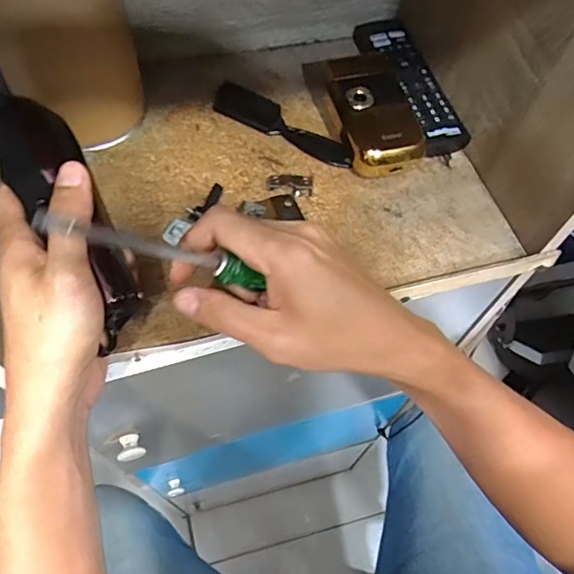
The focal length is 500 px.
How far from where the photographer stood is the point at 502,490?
0.347m

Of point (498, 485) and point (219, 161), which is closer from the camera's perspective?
point (498, 485)

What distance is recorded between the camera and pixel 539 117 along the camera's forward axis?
347 millimetres

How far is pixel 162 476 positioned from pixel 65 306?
1.686ft

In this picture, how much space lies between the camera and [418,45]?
0.467m

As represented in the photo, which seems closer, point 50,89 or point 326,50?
point 50,89

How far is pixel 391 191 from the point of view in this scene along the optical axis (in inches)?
16.32

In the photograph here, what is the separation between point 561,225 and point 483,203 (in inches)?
3.04

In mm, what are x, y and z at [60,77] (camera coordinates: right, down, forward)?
(-166, -154, 365)

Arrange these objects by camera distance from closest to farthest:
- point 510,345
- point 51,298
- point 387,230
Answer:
point 51,298 < point 387,230 < point 510,345

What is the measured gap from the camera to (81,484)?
0.960ft

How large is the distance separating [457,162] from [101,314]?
321 millimetres

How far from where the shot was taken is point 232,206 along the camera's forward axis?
39.9 cm

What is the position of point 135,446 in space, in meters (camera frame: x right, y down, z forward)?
(-0.135, 0.143, 0.445)

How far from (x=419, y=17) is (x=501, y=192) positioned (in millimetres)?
185

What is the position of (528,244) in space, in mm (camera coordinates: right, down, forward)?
(186, -33, 383)

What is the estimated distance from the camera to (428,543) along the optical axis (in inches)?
22.17

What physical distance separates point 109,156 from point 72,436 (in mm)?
240

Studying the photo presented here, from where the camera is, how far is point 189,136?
436 mm

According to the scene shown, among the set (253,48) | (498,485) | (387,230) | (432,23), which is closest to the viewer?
(498,485)

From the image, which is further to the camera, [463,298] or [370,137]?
[463,298]

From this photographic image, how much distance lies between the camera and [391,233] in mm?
394

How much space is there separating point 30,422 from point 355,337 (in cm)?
18.1
